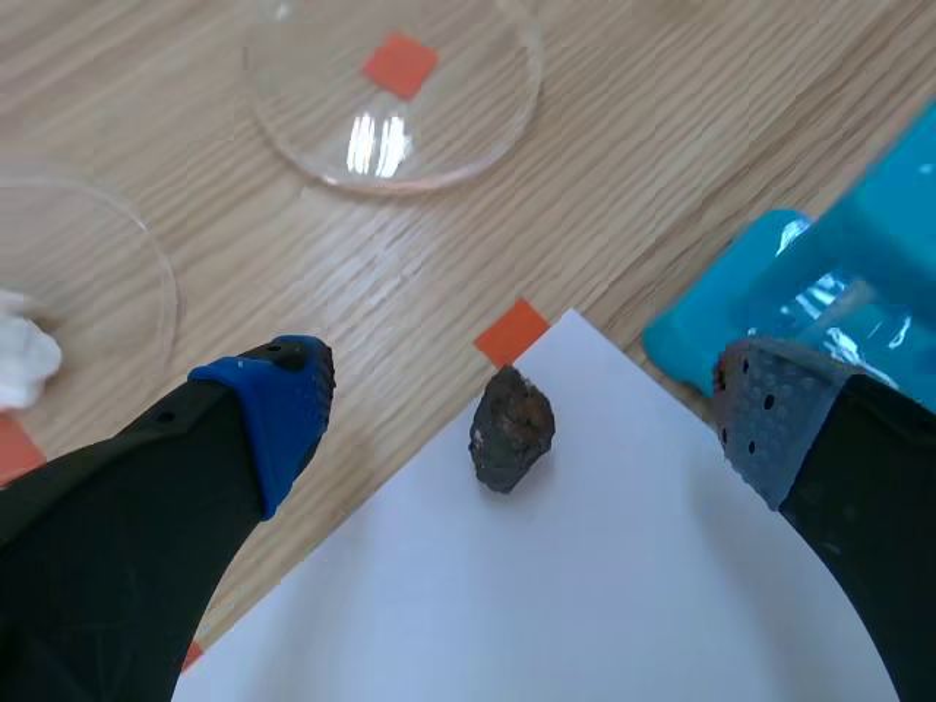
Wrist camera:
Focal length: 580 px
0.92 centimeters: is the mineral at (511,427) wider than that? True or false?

True

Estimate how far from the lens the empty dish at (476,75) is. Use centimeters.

Its depth is about 18.0 centimeters.

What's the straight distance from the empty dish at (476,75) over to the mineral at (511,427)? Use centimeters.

About 11.8 centimeters.

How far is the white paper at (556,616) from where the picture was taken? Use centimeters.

Maybe 13.1 centimeters.

